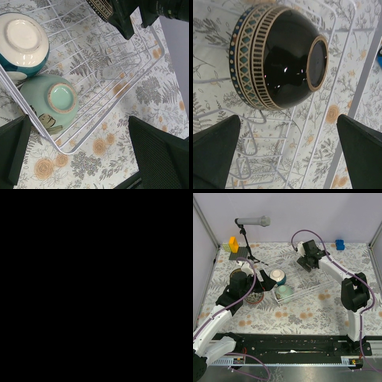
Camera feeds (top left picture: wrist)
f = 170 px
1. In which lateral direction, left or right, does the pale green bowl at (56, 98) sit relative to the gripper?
Left, that's it.
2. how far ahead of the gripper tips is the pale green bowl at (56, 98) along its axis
9.5 cm in the pointing direction.
